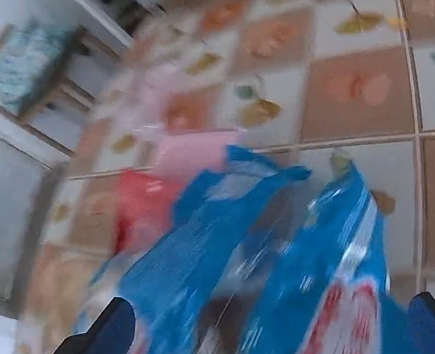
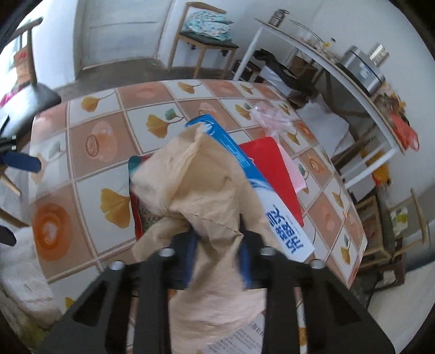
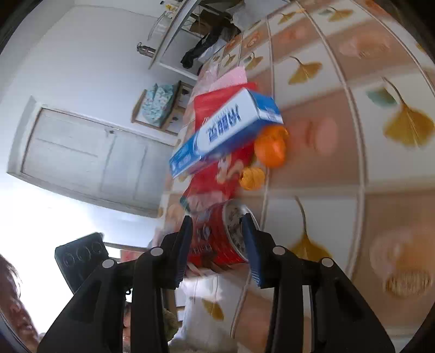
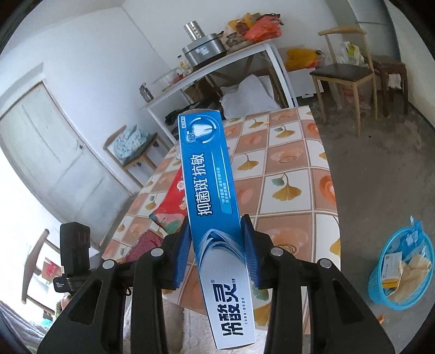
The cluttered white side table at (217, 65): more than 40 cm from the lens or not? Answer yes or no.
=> Yes.
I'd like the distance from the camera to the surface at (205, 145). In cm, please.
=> About 13 cm from the camera.
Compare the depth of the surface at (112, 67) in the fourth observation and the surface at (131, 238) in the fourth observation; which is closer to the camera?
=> The surface at (131, 238) in the fourth observation is closest.
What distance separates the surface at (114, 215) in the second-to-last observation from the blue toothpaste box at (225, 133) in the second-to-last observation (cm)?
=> Just about 163 cm.
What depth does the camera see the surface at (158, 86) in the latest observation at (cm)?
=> I'd estimate 123 cm.
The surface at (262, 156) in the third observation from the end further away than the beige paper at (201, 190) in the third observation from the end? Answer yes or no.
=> Yes.
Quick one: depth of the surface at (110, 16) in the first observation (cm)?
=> Close to 116 cm.
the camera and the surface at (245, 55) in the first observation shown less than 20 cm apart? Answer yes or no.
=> No.
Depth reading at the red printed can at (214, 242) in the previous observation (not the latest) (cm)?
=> Approximately 13 cm.
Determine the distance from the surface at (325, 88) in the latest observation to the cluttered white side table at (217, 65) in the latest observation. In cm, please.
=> Roughly 121 cm.
